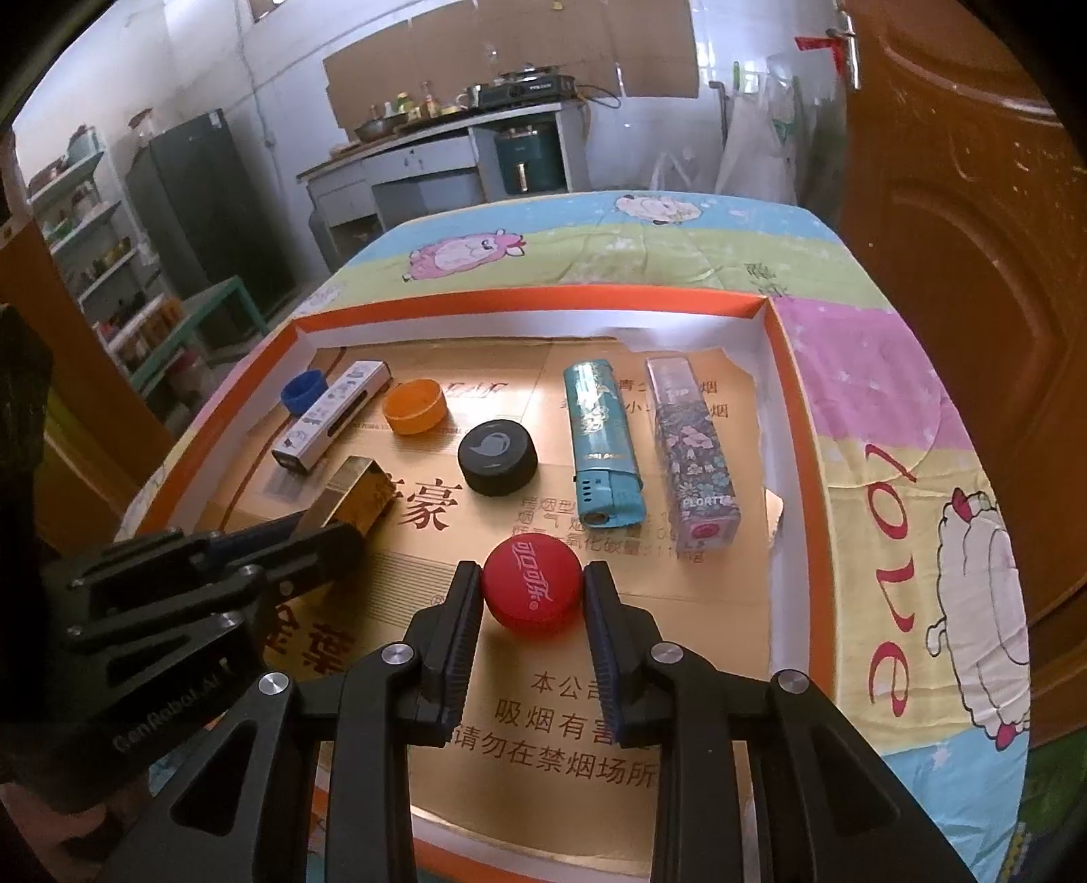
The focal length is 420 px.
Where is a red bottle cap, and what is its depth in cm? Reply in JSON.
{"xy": [532, 595], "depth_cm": 11.2}
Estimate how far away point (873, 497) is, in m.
0.129
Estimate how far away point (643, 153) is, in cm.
139.7
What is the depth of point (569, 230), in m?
0.335
